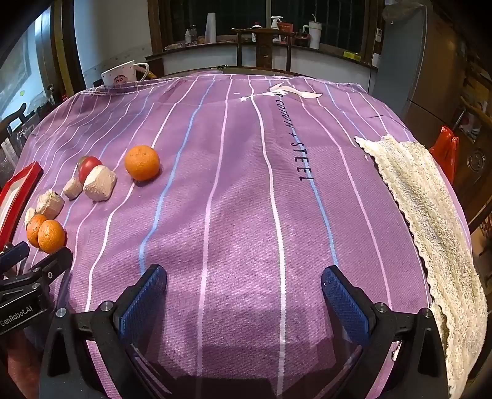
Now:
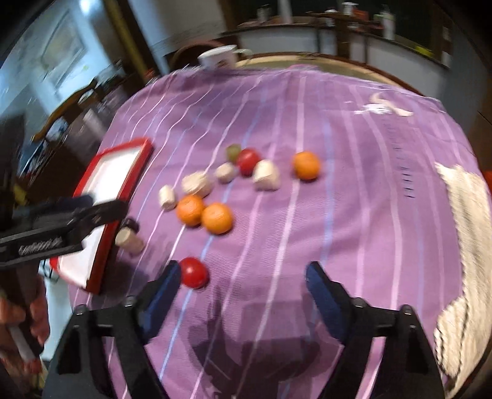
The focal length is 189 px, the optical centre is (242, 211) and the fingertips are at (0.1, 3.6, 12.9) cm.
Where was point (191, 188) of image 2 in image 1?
[40, 208]
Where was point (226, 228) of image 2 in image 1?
[53, 247]
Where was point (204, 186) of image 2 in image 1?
[50, 203]
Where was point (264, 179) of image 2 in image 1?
[89, 187]
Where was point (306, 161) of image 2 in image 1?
[132, 157]
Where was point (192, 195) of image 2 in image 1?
[39, 214]
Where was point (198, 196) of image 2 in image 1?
[47, 215]
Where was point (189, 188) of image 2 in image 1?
[39, 208]
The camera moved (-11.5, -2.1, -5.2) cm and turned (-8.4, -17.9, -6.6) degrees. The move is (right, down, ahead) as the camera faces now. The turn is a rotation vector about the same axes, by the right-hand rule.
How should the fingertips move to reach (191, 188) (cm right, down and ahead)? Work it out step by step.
Same point in image 1: (40, 208)
Lens distortion: too large to triangulate
Estimated depth ~ 22.9 cm
Right of the camera ~ -6.4 cm
Down from the camera ~ -2.8 cm
From the fingertips = (right, down, depth) - fingertips = (-6.4, -2.8, 22.9) - (0.1, 3.6, 12.9) = (-6.5, -6.4, 10.0) cm
Between the fingers? no
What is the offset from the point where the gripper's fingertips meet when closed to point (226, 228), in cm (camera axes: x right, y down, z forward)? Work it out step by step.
Same point in image 1: (53, 247)
Lens distortion: too large to triangulate
Estimated depth ~ 20.4 cm
Right of the camera = (x - centre x) * depth / focal length = (226 - 242) * 20.4 / 189 = -1.7 cm
Down from the camera = (y - centre y) * depth / focal length = (228 - 211) * 20.4 / 189 = 1.8 cm
From the fingertips = (right, down, depth) - fingertips = (-1.7, 1.8, 20.4) - (0.1, 3.6, 12.9) = (-1.8, -1.8, 7.5) cm
Between the fingers? no
